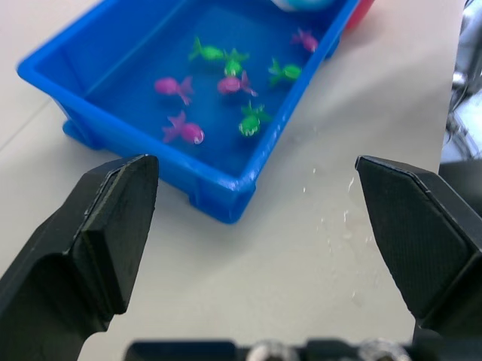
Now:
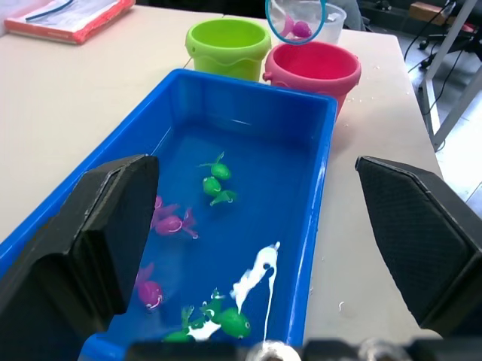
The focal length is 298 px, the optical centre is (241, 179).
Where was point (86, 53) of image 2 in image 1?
out of view
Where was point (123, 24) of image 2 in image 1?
out of view
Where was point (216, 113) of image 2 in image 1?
out of view
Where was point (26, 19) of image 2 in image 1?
out of view
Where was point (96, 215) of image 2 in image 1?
on the gripper
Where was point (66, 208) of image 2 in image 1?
on the gripper
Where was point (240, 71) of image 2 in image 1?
out of view
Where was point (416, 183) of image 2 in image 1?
on the gripper
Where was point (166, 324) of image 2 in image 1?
[189, 151]
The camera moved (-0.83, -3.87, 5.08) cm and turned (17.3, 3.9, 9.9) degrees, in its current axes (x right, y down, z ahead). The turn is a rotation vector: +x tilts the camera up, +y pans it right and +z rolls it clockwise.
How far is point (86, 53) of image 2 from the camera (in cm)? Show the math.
Match in image 1: out of view, so can't triangulate
Depth ≈ 55.2 cm
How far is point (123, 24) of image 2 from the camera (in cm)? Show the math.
Match in image 1: out of view, so can't triangulate
Depth ≈ 65.4 cm
